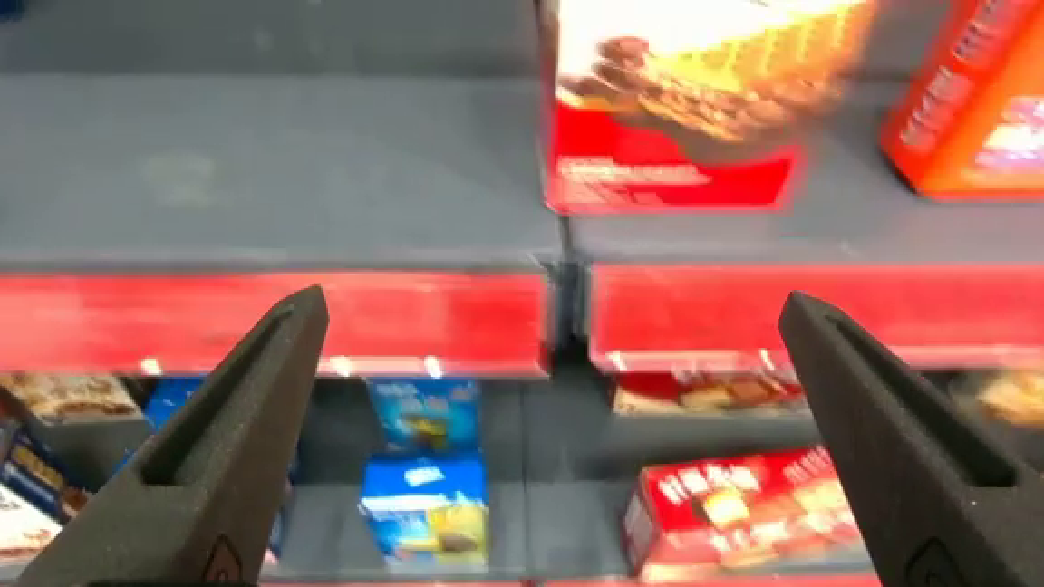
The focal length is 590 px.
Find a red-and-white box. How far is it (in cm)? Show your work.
Location: (693, 82)
Opposite edges: (550, 107), (831, 107)
Size in pixels = 831 - 550 = 281 px
Actual size ≈ 10.2 cm
Distance from the camera = focal length · actual size / size in pixels = 590 · 10.2 / 281 = 21.4 cm
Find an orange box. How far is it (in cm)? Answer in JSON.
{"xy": [992, 127], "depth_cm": 22.8}
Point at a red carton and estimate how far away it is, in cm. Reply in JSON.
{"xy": [729, 513], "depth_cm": 47.7}
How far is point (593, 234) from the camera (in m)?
0.235
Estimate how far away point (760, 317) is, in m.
0.239
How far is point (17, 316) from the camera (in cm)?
22.8
